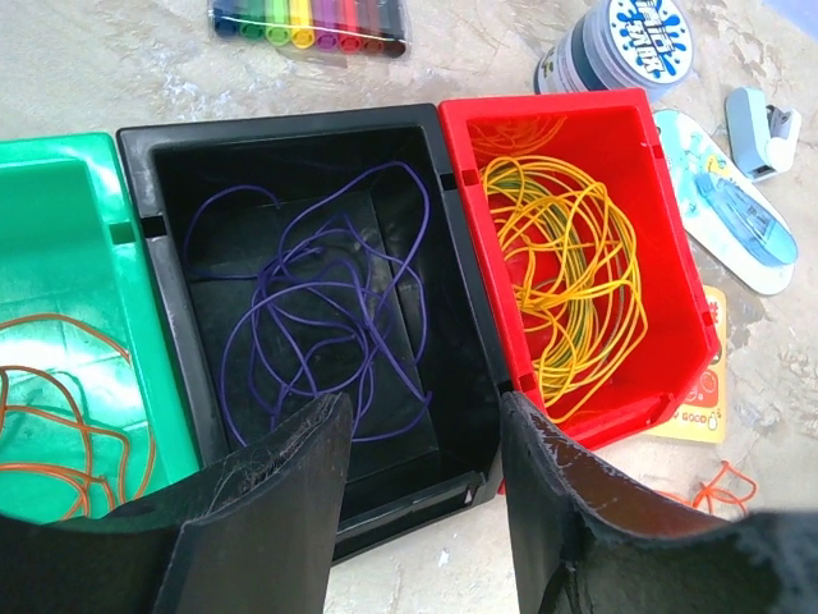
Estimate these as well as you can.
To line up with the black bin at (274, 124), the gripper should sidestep left.
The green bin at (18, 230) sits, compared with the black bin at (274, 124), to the left in the photo.
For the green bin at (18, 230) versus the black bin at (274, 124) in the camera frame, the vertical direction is down.
